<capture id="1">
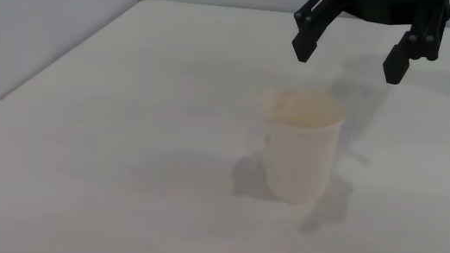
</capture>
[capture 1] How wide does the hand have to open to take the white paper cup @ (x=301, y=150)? Approx. 59 millimetres
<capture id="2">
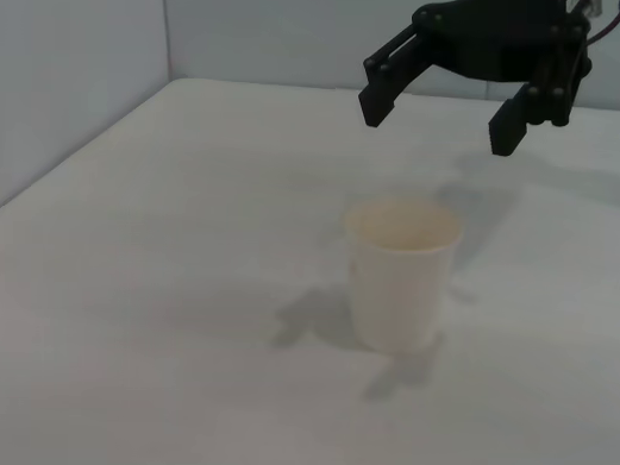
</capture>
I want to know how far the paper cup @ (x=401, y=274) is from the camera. Approx. 421 millimetres
